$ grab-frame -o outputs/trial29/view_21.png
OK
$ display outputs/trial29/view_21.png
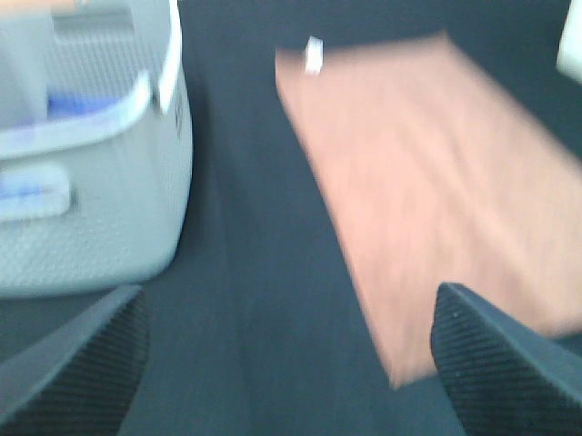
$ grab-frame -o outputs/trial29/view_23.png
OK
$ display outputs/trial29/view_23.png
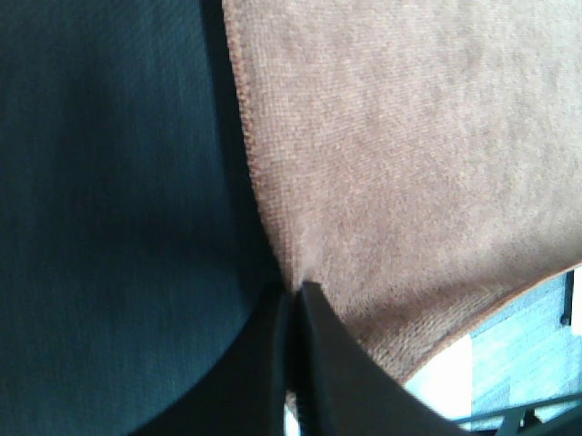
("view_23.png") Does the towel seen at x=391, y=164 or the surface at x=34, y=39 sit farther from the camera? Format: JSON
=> {"result": "towel seen at x=391, y=164"}
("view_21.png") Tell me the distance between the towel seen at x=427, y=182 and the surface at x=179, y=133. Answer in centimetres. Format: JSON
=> {"result_cm": 31.1}
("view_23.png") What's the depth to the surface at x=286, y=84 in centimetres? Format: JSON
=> {"result_cm": 13.4}
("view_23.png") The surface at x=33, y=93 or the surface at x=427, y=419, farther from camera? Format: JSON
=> {"result": "surface at x=33, y=93"}
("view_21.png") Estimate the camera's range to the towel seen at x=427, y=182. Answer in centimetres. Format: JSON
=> {"result_cm": 57.3}
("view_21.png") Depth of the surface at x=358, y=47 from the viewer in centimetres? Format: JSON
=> {"result_cm": 84.1}
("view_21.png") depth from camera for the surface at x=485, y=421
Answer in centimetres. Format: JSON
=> {"result_cm": 9.5}
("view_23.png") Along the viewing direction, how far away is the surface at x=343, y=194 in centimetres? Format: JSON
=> {"result_cm": 14.8}
